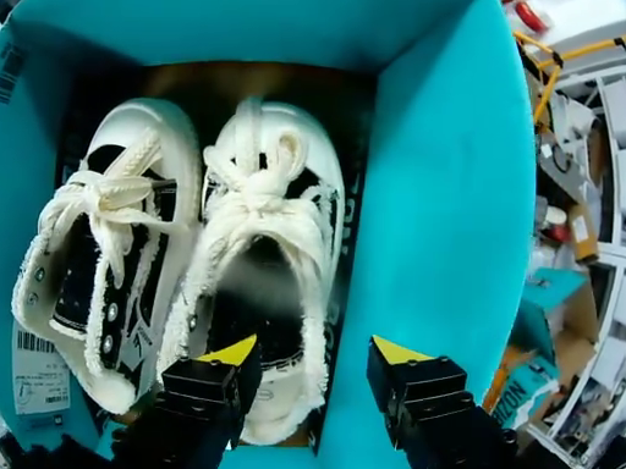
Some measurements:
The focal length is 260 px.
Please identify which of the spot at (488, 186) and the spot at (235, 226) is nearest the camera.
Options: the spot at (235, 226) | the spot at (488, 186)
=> the spot at (488, 186)
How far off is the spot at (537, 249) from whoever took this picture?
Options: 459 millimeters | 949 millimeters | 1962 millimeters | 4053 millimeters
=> 949 millimeters
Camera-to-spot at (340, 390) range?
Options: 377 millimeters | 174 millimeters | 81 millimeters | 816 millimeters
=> 174 millimeters
